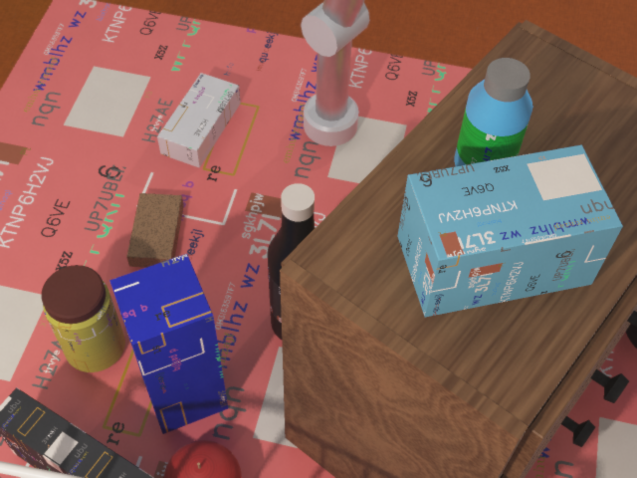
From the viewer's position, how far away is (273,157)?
3.668 feet

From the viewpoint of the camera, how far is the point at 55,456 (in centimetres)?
80.5

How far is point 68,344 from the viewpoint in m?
0.894

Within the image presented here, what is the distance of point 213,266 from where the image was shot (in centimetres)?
102.8

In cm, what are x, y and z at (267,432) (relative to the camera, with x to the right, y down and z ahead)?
(-5.3, 19.9, 91.8)

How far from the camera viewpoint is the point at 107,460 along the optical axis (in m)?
0.804

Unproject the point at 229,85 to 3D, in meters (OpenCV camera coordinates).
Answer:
(-0.113, -0.196, 1.137)

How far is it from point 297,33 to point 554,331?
1.890 meters

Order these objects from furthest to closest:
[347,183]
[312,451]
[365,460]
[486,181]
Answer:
[347,183], [312,451], [365,460], [486,181]

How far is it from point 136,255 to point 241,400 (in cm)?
20.8

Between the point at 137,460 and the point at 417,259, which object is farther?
the point at 137,460

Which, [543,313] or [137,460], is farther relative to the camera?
[137,460]

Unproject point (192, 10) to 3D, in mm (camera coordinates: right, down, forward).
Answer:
(-343, -622, 2435)

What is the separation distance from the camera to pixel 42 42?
122.2cm

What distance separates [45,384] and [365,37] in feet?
5.439

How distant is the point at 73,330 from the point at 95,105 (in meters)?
0.398

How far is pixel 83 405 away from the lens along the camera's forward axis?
0.930 meters

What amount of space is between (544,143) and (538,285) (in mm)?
144

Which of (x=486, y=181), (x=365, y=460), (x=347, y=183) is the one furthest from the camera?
(x=347, y=183)

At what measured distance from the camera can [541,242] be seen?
0.573 metres

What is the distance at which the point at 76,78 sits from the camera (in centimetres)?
118.6

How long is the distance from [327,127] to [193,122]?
166 millimetres

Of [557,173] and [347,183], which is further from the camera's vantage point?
[347,183]
